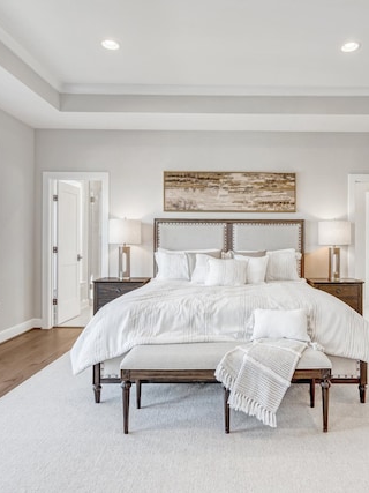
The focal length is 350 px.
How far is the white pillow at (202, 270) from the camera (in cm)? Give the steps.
Opposite edges: (205, 254), (195, 283)
Physical size ~ 36.2 cm
Apparent size = sqrt((205 - 195)**2 + (283 - 254)**2) = 31 px
Distance = focal length * physical size / apparent size = 350 * 36.2 / 31 = 408.7 cm
